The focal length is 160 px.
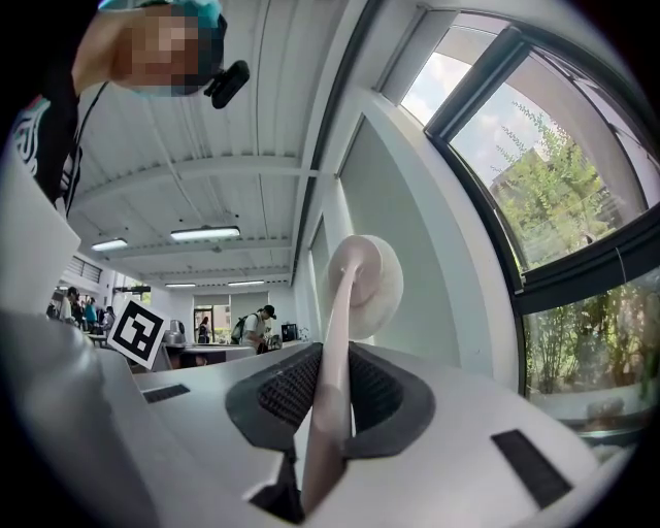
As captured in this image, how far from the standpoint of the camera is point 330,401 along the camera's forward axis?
0.239ft

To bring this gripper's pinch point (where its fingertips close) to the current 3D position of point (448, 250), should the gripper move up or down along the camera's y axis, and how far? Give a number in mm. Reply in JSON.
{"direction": "up", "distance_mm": 94}

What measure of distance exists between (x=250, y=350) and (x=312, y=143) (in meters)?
1.582

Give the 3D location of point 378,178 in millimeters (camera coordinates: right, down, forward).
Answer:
(287, -529, 861)

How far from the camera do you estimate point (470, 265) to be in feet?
0.975

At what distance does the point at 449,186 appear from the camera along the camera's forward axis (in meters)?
0.387

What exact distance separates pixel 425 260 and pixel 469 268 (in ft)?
1.093

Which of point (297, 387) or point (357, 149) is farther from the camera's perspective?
point (357, 149)

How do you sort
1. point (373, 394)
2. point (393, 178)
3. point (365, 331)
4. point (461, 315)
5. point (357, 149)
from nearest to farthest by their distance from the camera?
point (373, 394)
point (365, 331)
point (461, 315)
point (393, 178)
point (357, 149)

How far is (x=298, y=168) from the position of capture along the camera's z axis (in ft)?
4.749

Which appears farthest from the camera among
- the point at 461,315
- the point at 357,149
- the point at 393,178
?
the point at 357,149

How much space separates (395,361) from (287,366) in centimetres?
5.6

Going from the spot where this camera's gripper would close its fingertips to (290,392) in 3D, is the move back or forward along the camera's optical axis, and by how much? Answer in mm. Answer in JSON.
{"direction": "back", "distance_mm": 41}

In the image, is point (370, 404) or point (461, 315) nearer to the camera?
point (370, 404)

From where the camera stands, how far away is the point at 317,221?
211.6 cm

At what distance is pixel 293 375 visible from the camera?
0.070 m

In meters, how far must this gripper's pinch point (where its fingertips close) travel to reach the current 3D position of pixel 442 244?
0.421

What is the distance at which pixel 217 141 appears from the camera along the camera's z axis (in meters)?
1.075

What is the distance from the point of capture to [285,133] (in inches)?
47.36

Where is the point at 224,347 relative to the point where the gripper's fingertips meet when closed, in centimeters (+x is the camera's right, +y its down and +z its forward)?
(-13.3, 5.3, 6.0)

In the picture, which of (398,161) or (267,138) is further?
(267,138)

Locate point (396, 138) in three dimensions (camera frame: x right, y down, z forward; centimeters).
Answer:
(24.6, -48.3, 47.4)

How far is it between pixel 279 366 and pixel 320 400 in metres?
0.035

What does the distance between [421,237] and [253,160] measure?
66.94 inches

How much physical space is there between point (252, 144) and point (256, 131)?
159mm

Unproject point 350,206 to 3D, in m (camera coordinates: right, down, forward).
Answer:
(0.154, -0.500, 1.275)

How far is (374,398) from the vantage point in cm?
6.4
